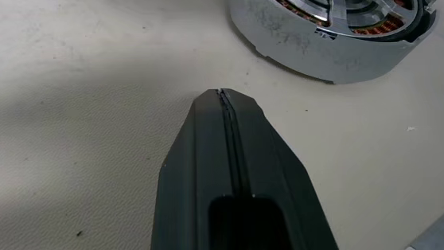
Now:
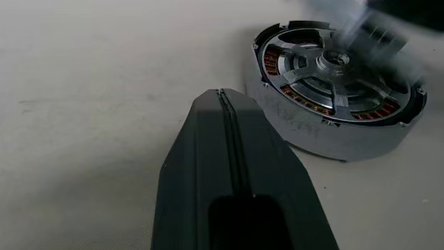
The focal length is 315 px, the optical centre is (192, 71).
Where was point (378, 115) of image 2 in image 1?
[377, 32]
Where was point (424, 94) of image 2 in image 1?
[432, 12]
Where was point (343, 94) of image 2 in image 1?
[342, 4]
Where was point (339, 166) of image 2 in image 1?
[325, 89]
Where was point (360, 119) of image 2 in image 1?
[357, 34]
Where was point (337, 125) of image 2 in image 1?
[332, 38]
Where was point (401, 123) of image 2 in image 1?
[404, 42]
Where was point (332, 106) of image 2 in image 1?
[327, 18]
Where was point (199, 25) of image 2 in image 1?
out of view
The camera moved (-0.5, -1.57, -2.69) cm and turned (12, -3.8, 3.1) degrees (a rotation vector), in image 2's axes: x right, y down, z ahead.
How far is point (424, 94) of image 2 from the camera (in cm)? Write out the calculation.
Same point in image 1: (432, 12)
Lens distortion: small
Corrected for the turn = (432, 12) rotated by (-12, 3.8, -3.1) degrees = (459, 63)
Disparity in x = 459 - 424 = 35 px
Pixels from centre = 459 - 192 = 267 px
Depth = (focal length × move right - pixels from centre × move ahead) / disparity = (315 × (-0.5) - 267 × (-2.69)) / 35 = (-157.5 - (-718.23)) / 35 = 560.73 / 35 = 16.0 cm
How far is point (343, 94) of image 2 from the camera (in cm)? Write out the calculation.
Same point in image 1: (342, 4)
Lens distortion: small
Corrected for the turn = (342, 4) rotated by (-12, 3.8, -3.1) degrees = (362, 61)
Disparity in y = 61 - 94 = -33 px
Pixels from centre = 61 - 71 = -10 px
Depth = (focal length × move down - pixels from centre × move ahead) / disparity = (315 × (-1.57) - (-10) × (-2.69)) / (-33) = (-494.55 - 26.9) / (-33) = -521.45 / (-33) = 15.8 cm
